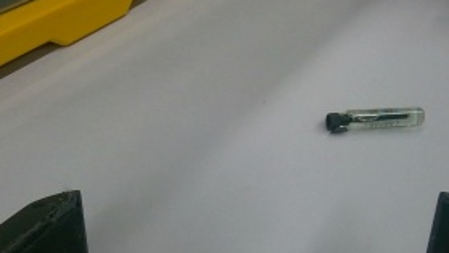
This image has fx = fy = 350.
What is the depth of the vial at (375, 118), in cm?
18.9
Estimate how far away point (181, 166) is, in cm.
16.6
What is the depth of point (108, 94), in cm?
19.1
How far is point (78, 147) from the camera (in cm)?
16.9
